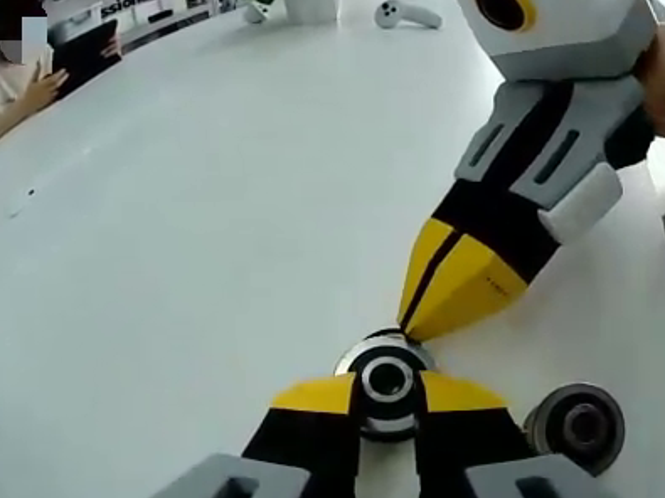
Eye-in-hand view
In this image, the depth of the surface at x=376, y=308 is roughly 17.1 cm.
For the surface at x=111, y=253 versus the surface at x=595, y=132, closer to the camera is the surface at x=595, y=132.
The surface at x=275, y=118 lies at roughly 32.9 cm from the camera.
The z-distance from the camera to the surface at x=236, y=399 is 14.8 cm.
